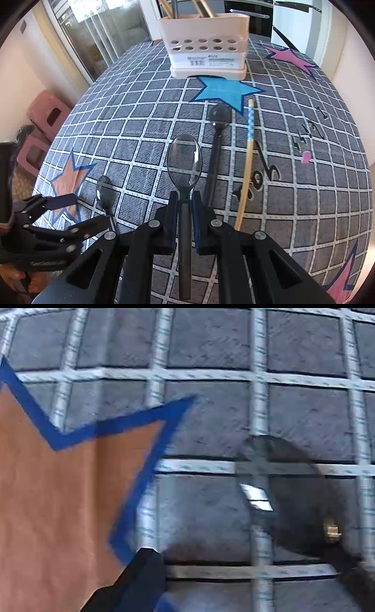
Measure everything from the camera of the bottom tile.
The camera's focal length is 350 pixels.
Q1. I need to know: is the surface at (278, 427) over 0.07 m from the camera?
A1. yes

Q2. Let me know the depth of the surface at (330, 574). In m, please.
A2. about 0.118 m

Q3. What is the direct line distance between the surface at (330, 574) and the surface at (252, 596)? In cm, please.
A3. about 3.0 cm

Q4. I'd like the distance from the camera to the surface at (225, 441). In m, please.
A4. about 0.134 m

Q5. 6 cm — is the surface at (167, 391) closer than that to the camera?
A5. no

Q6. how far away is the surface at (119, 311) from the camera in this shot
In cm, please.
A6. about 15.5 cm

